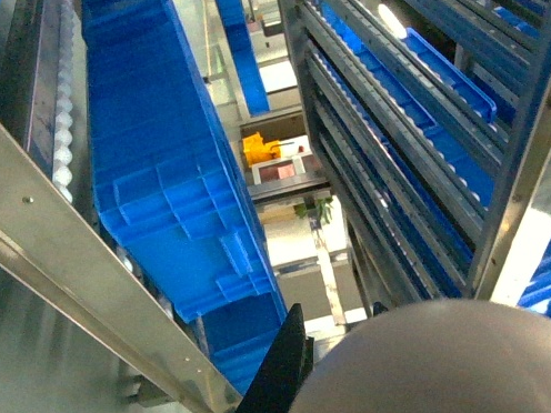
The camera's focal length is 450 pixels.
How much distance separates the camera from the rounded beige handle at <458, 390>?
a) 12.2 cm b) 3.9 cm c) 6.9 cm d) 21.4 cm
c) 6.9 cm
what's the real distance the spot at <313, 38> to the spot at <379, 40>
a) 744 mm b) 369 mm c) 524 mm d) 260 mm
c) 524 mm
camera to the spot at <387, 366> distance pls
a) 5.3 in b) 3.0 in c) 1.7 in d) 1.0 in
b) 3.0 in
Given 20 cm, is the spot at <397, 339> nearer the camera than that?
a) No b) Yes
b) Yes
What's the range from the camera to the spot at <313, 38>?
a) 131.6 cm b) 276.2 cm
a) 131.6 cm
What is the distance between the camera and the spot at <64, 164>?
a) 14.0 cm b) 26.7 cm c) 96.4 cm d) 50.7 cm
d) 50.7 cm
